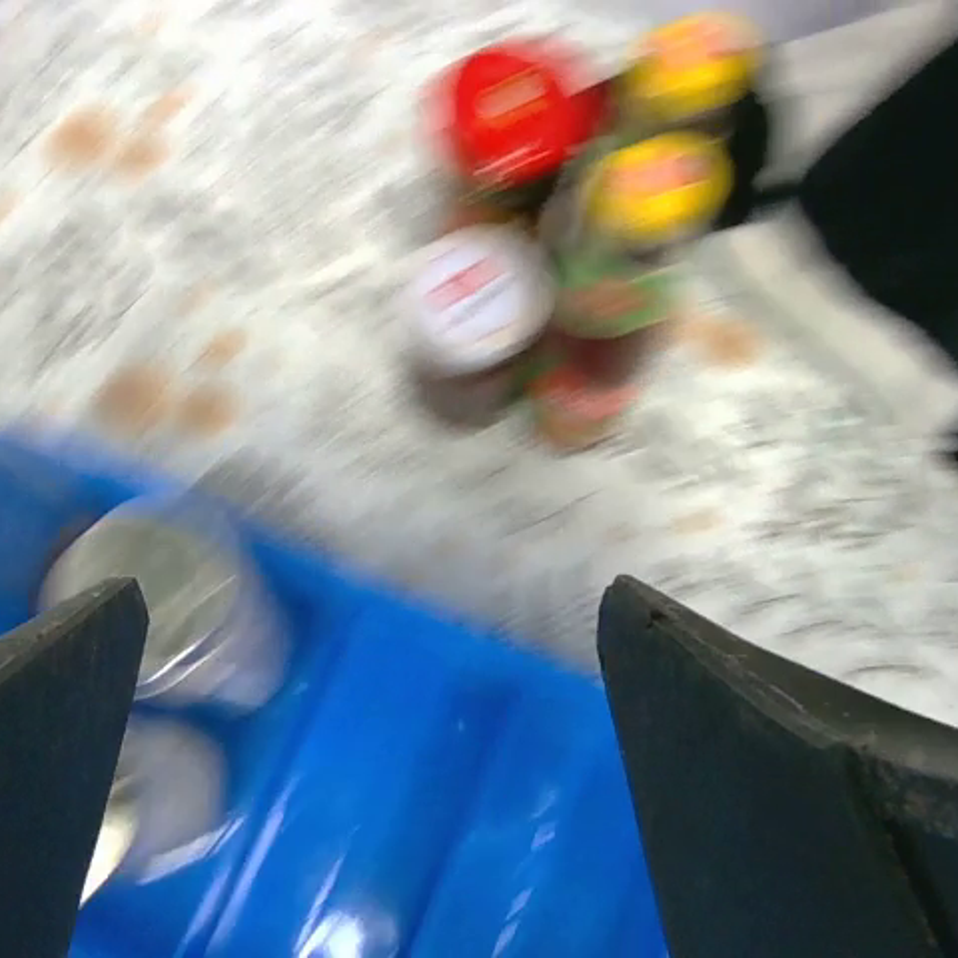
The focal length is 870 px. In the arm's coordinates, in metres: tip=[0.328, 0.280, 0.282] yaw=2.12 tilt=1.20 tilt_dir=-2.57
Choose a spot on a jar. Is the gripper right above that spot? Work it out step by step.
Jar: at (478, 294)
Spot straight below the gripper: (411, 713)
Gap right in the image ≈ 0.035 m
Gap up in the image ≈ 0.168 m
Image right, in the arm's axes = (cos(yaw), sin(yaw)) = (cos(2.12), sin(2.12)) = (-0.522, 0.853)
Image up, in the arm's axes = (-sin(yaw), cos(yaw)) = (-0.853, -0.522)
Move = gap right · image right + gap up · image up = 0.035 · (-0.522, 0.853) + 0.168 · (-0.853, -0.522) = (-0.162, -0.058) m
Goal = tip + move = (0.328, 0.280) + (-0.162, -0.058) = (0.166, 0.222) m
Length of the move = √((-0.162)² + (-0.058)²) = 0.172 m
Lined up (within 0.02 m)? 0.172 ≥ 0.02, so no
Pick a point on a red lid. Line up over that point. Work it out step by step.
Red lid: at (519, 120)
Spot straight below the gripper: (411, 713)
Gap right in the image ≈ 0.053 m
Gap up in the image ≈ 0.222 m
Image right, in the arm's axes = (cos(yaw), sin(yaw)) = (cos(2.12), sin(2.12)) = (-0.522, 0.853)
Image up, in the arm's axes = (-sin(yaw), cos(yaw)) = (-0.853, -0.522)
Move = gap right · image right + gap up · image up = 0.053 · (-0.522, 0.853) + 0.222 · (-0.853, -0.522) = (-0.217, -0.071) m
Goal = tip + move = (0.328, 0.280) + (-0.217, -0.071) = (0.111, 0.209) m
Length of the move = √((-0.217)² + (-0.071)²) = 0.228 m
Lined up before moving (within 0.02 m)? 0.228 ≥ 0.02, so no
